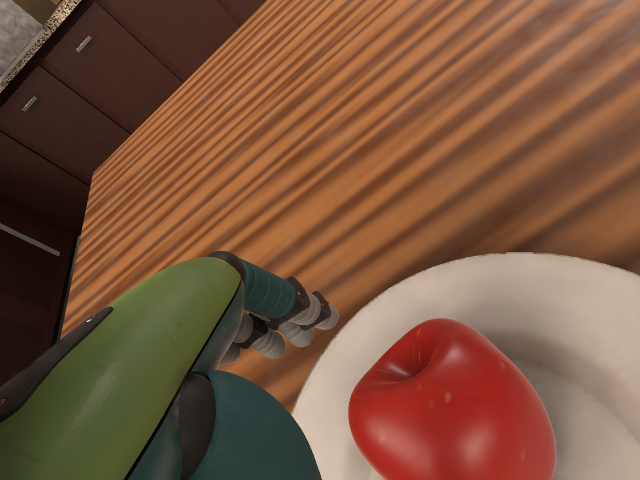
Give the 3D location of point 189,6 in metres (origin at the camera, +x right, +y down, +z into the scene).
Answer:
(-0.764, -1.366, 2.470)

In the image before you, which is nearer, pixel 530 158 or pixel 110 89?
pixel 530 158

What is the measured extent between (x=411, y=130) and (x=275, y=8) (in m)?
0.58

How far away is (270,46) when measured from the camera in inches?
29.68

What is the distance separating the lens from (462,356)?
198 millimetres

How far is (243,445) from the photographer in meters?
0.09

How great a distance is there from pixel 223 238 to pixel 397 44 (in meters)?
0.32

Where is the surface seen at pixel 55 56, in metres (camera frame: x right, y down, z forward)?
(-1.523, -1.057, 2.430)

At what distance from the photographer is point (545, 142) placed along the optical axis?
0.32 meters

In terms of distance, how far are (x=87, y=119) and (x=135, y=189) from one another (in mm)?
2312

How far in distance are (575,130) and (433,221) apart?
4.72 inches

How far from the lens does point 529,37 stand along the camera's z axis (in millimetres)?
384

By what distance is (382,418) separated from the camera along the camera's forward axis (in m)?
0.20

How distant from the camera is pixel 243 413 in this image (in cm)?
9.3

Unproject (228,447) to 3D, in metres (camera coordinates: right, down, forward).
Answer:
(-0.019, 0.044, 0.089)

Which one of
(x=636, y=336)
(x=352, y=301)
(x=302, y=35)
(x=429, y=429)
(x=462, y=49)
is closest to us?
(x=429, y=429)

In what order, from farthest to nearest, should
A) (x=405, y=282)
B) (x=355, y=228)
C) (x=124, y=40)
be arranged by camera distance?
(x=124, y=40)
(x=355, y=228)
(x=405, y=282)

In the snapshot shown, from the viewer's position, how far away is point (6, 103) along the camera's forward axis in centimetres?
250.6

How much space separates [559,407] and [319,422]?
0.488 feet

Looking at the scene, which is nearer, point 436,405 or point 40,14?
point 436,405

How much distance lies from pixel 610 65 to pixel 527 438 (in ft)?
0.94

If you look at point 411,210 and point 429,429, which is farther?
point 411,210

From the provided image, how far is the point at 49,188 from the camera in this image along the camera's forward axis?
2897 millimetres
